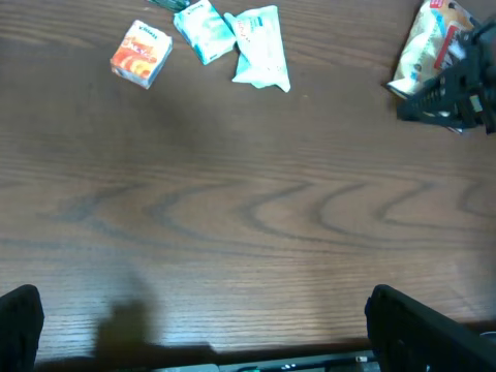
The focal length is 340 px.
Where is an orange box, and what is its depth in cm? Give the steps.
Position in the image: (147, 45)
Edge pixels: (127, 78), (156, 29)
Size in pixels = sqrt((156 - 127)**2 + (78 - 29)**2) = 57 px
True size ~ 7.5 cm
Depth = focal length * true size / size in pixels = 340 * 7.5 / 57 = 44.7 cm
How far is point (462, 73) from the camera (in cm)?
40.9
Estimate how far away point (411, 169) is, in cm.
48.7
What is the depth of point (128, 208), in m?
0.402
